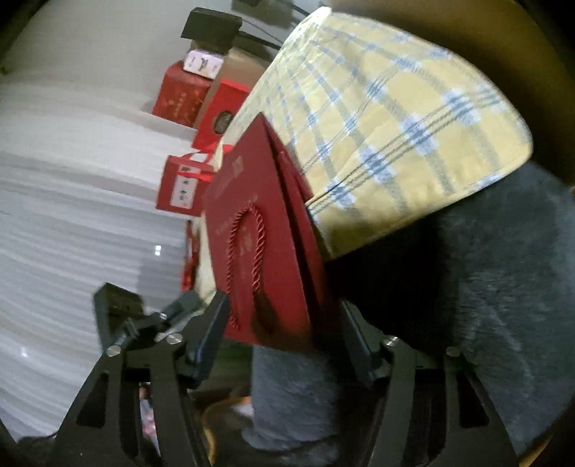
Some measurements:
<question>Compute the depth of the spot at pixel (389, 217) in camera coordinates. (Unit: cm) Digits only.</question>
<answer>9.8</answer>
<question>Compute the depth of the spot at pixel (308, 132) in camera coordinates. (Unit: cm) Digits only.</question>
<answer>16.3</answer>
<question>Compute the depth of the spot at pixel (288, 387) in camera coordinates. (Unit: cm) Digits only.</question>
<answer>16.4</answer>
